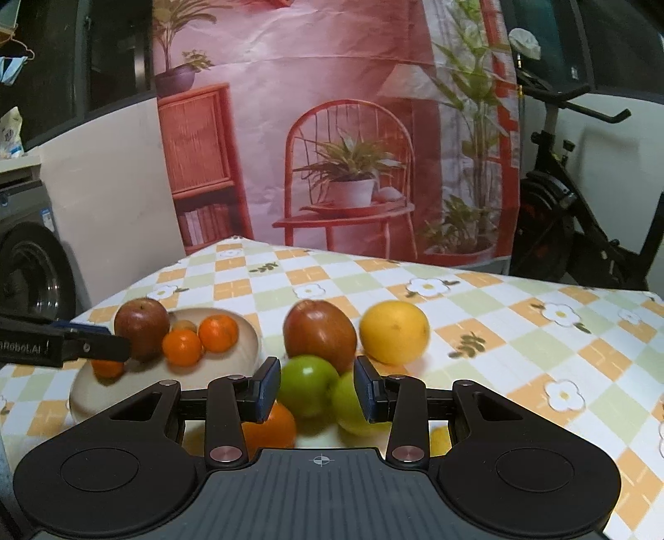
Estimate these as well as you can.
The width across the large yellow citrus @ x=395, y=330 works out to 6 cm.
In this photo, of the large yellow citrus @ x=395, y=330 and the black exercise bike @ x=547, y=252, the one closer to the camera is the large yellow citrus.
